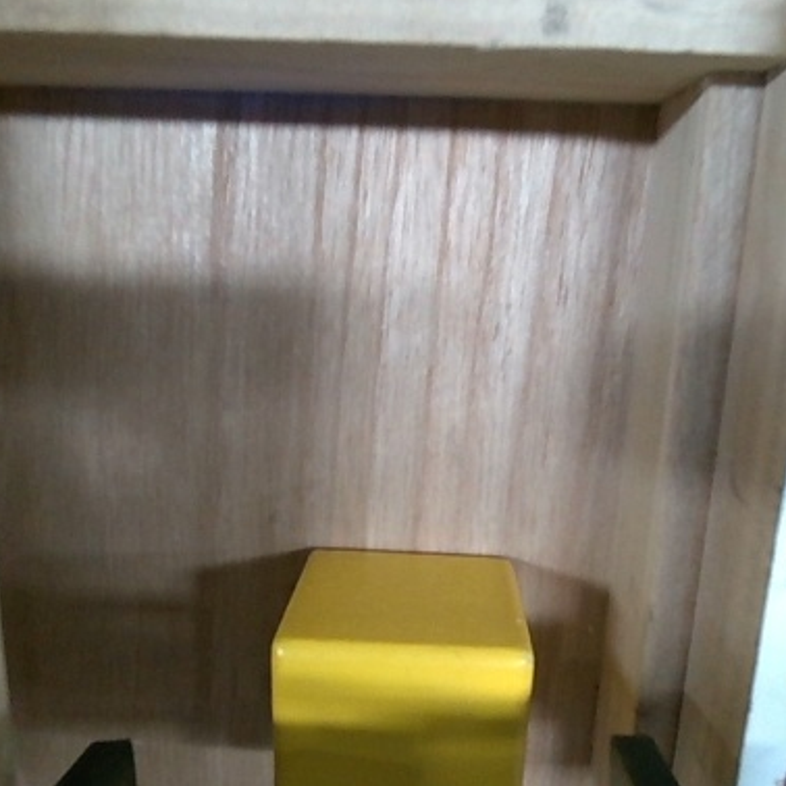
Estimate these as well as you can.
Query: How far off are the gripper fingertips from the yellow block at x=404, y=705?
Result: My estimate: 2.8 cm.
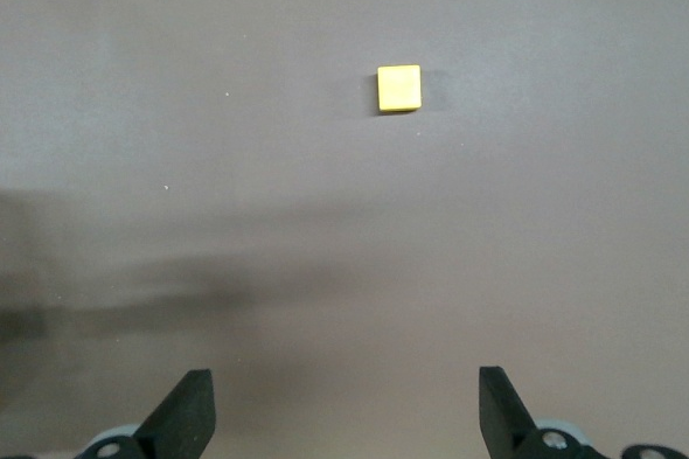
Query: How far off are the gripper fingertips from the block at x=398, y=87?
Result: My estimate: 43.8 cm.
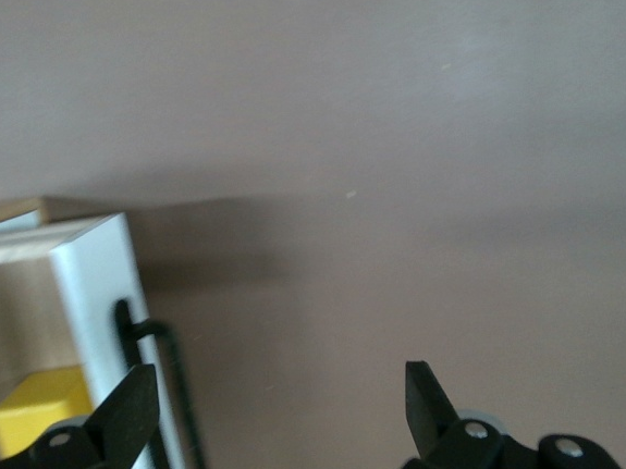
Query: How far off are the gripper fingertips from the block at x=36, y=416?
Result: My estimate: 22.4 cm.
